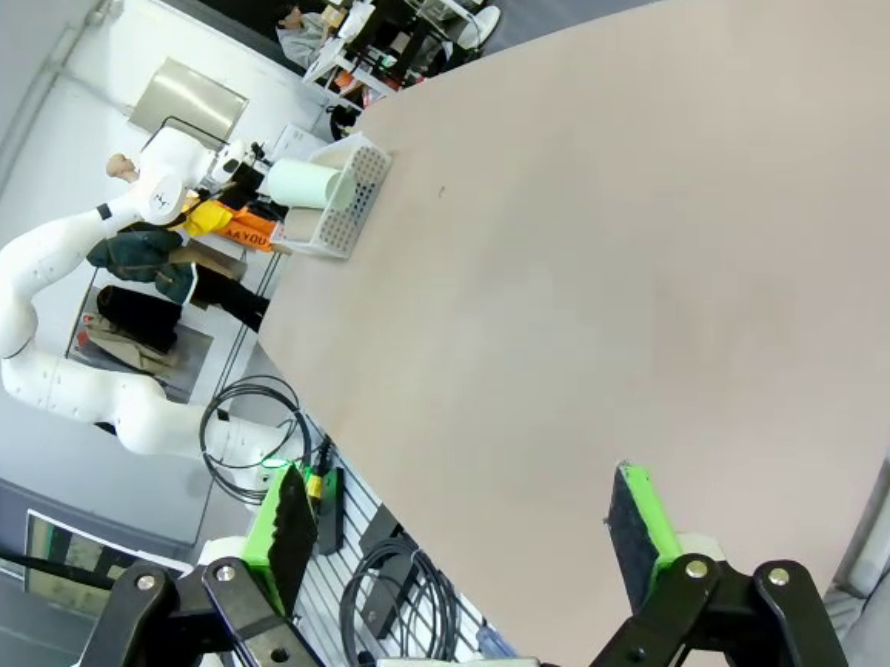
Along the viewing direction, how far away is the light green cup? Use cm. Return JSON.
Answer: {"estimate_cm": 91.1}
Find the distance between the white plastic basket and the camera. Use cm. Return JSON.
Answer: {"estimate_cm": 84.0}
